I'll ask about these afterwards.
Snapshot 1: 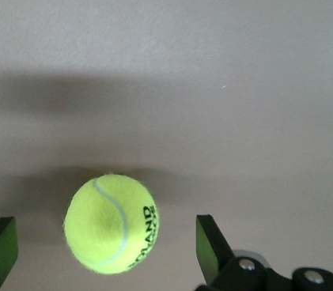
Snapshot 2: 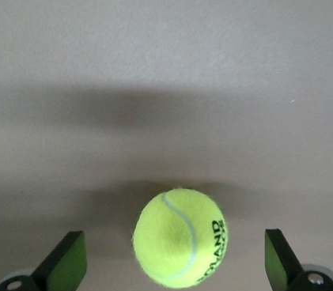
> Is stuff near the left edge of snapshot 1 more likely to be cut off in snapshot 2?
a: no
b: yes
a: no
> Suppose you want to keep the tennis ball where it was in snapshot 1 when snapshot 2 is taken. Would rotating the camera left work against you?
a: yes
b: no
a: yes
